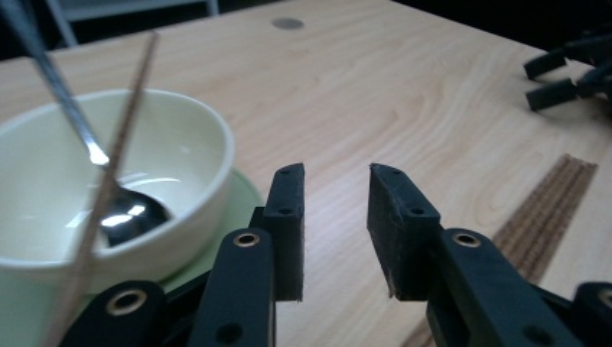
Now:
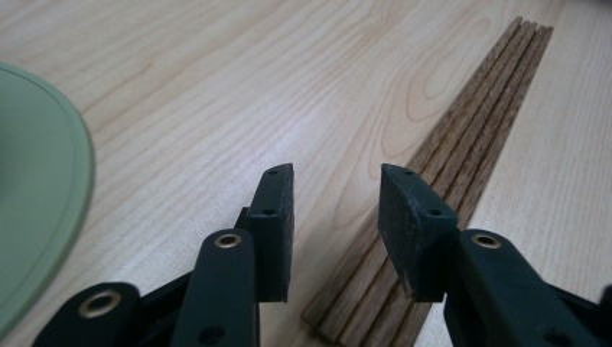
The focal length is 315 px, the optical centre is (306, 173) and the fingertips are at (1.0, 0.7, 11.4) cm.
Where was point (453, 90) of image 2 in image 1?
[512, 206]
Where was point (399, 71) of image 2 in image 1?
[469, 188]
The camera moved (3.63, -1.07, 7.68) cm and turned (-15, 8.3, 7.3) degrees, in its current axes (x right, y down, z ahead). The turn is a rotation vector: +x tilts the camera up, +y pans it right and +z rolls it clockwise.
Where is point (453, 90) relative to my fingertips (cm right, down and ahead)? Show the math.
Same point in image 1: (512, 206)
Lens distortion: small
With the camera's turn undone = (512, 206) rotated by (15, -8.3, -7.3) degrees = (452, 102)
Shift in y = 102 − 90 = 12 px
Pixels from centre = 102 − 173 = -71 px
Depth = (focal length × move down − pixels from centre × move ahead) ÷ shift = (315 × (-1.07) − (-71) × 7.68) ÷ 12 = (-337.05 − (-545.28)) ÷ 12 = 208.23 ÷ 12 = 17.4 cm
Right of the camera = (x − centre x) × depth ÷ focal length = (453 − 306) × 17.4 ÷ 315 = 8.1 cm
Down from the camera = (y − centre y) × depth ÷ focal length = (90 − 173) × 17.4 ÷ 315 = -4.6 cm
Offset = (right, down, depth) − fingertips = (8.1, -4.6, 17.4) − (1.0, 0.7, 11.4) = (7.1, -5.3, 6.0) cm
If I closed now, would that point be between the fingertips? no
